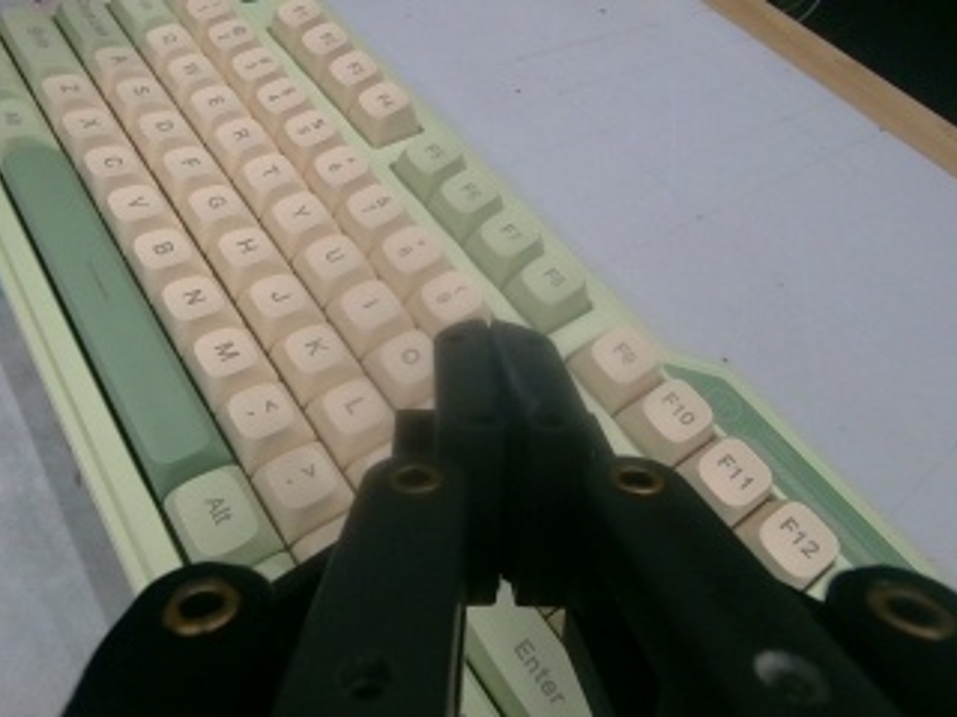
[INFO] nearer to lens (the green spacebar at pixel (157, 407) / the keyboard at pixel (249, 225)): green spacebar
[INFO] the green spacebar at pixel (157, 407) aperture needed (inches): 0.6
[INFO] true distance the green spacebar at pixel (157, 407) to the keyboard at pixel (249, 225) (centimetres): 6.1
